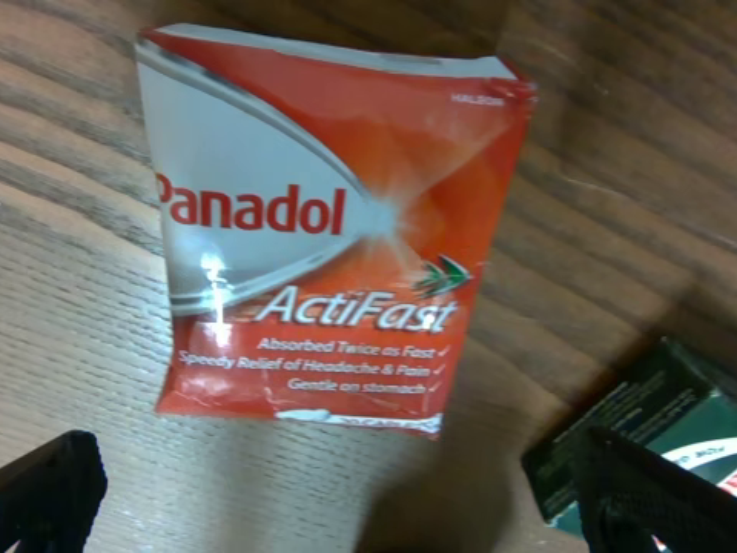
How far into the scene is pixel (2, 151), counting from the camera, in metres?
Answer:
0.119 metres
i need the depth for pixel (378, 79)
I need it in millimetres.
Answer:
89 millimetres
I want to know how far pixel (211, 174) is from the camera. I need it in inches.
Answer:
3.5 inches
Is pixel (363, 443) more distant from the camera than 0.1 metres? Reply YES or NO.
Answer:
YES
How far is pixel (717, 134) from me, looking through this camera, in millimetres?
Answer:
131 millimetres
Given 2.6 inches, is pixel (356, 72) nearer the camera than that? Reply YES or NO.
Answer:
NO
